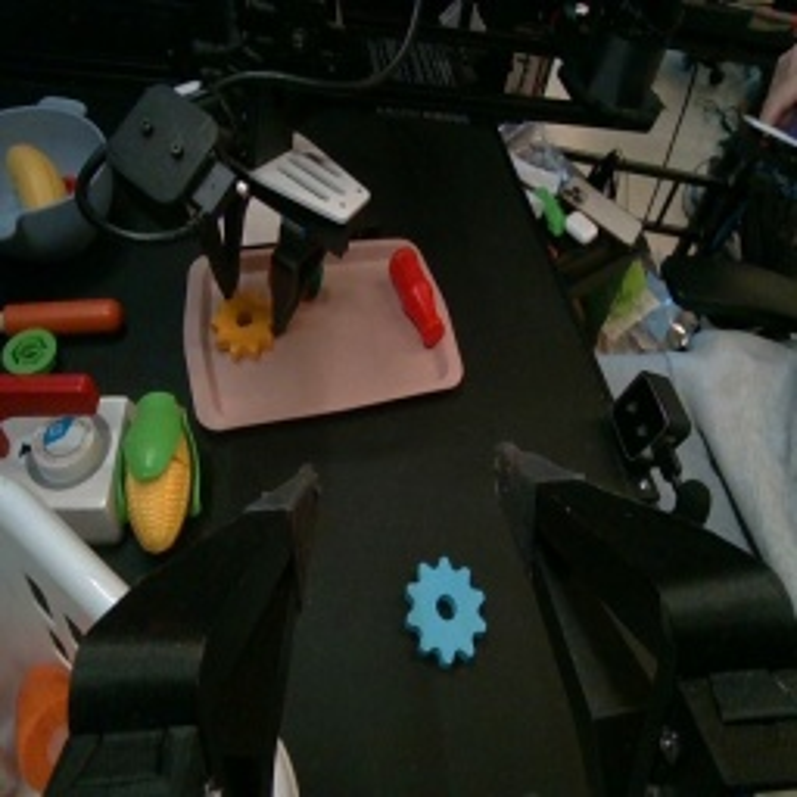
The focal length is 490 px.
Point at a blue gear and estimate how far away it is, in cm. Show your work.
Position in the image: (443, 614)
Opposite edges: (412, 613), (477, 613)
Size in the image = 477 - 412 = 65 px
Real size ≈ 4.3 cm
Depth = focal length * real size / size in the image = 490 * 4.3 / 65 = 32.4 cm
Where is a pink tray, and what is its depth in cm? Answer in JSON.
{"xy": [350, 347], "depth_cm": 43.2}
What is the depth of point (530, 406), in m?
0.432
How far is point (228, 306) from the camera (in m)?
0.427
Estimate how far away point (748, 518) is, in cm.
53.4
